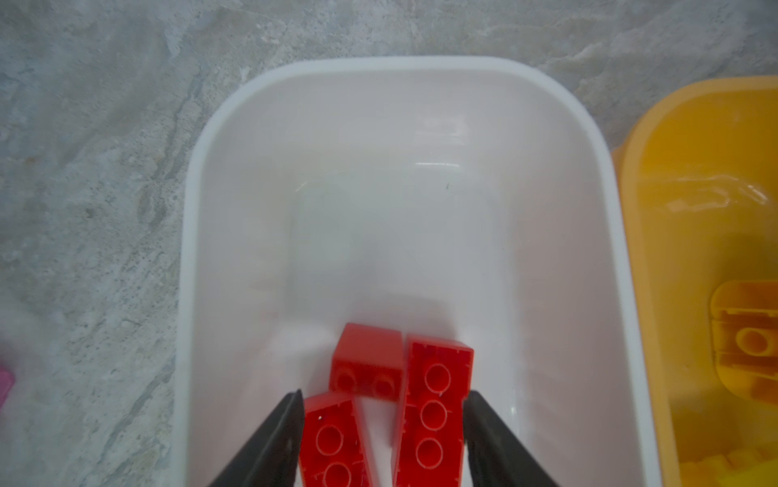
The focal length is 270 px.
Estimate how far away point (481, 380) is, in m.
0.154
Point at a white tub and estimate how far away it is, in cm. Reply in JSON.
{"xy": [420, 67], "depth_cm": 11.0}
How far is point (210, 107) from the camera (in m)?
0.177
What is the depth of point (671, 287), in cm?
16.3
